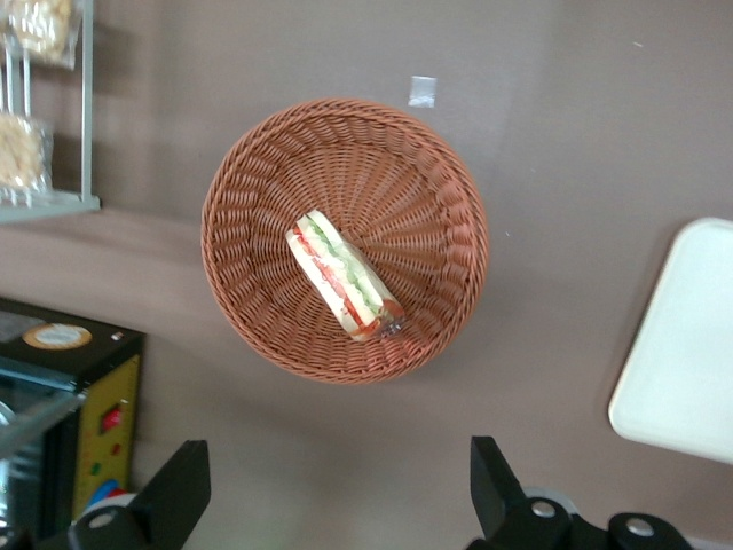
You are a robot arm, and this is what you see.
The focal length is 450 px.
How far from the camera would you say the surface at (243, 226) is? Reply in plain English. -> It's about 49.3cm away.
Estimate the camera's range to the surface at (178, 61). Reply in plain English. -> The surface at (178, 61) sits about 47.6cm away.
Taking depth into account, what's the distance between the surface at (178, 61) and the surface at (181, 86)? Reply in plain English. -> They're about 2.5cm apart.
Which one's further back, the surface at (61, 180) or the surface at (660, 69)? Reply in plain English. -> The more distant is the surface at (61, 180).
